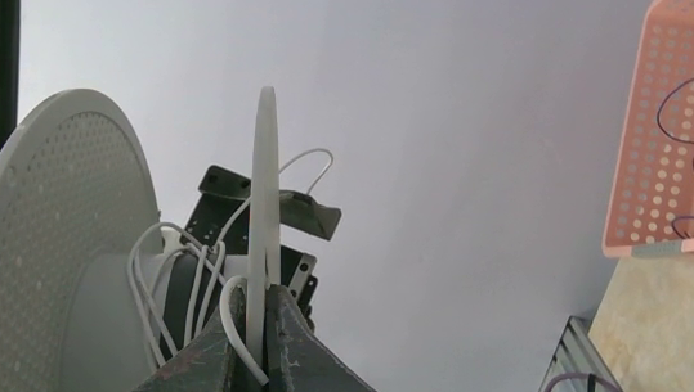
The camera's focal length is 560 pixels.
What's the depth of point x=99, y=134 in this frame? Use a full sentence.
The camera sees point x=99, y=134 at a depth of 7.4 inches.
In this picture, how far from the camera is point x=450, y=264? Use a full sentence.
The range from the camera to point x=450, y=264 is 34.2 inches.
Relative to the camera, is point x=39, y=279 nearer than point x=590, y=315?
Yes
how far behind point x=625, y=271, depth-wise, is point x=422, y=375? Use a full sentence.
Depth-wise, point x=422, y=375 exceeds point x=625, y=271 by 6.4 inches.
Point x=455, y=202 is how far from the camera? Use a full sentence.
Point x=455, y=202 appears at a camera distance of 33.1 inches.
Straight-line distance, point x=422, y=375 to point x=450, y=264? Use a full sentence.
The actual distance between point x=422, y=375 and point x=450, y=264 is close to 8.0 inches.
